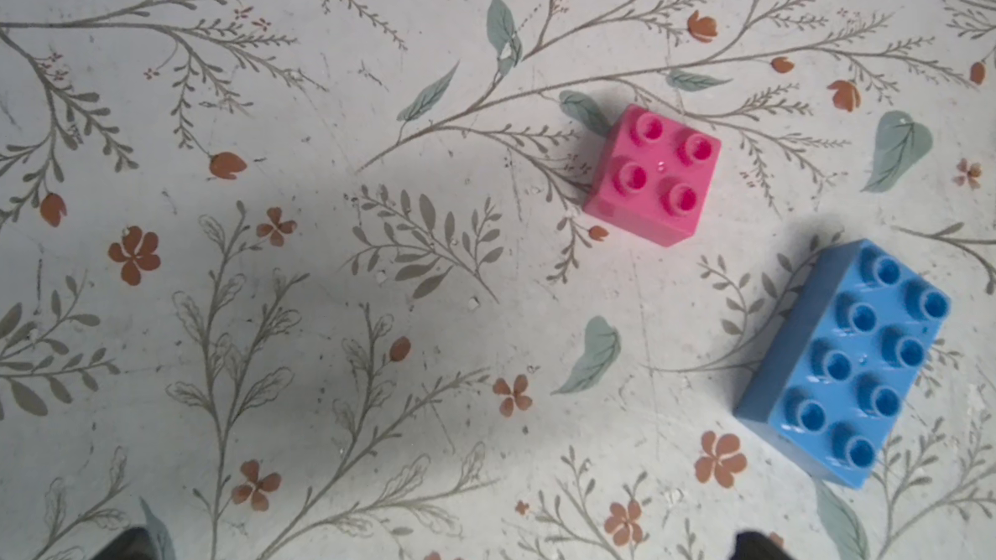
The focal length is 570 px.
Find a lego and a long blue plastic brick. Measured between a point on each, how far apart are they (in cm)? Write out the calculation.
Lego: at (656, 169), depth ≈ 17.5 cm
Long blue plastic brick: at (847, 355), depth ≈ 16.4 cm
Difference in the image plane ≈ 7.3 cm
Depth difference = 17.5 - 16.4 = 1.1 cm
Total distance = √(difference in the image plane² + depth difference²) = √(7.3² + 1.1²) = 7.4 cm
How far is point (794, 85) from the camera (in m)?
0.204
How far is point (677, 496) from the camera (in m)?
0.177
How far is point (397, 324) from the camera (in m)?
0.183
